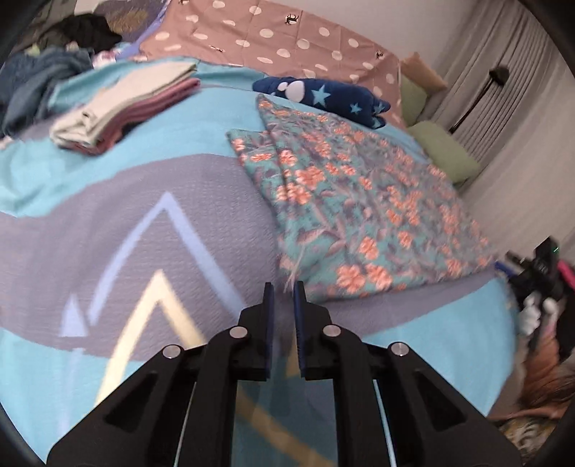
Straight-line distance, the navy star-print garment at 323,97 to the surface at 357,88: 3.4 inches.
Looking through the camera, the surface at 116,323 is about 3.6 inches away.
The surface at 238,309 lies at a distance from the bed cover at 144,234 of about 3.2 inches.
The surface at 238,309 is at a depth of 4.6 inches.
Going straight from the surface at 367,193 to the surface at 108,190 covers 9.7 inches.
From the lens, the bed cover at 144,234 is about 5.0 inches away.
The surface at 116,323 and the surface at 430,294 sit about 9.7 inches from each other.
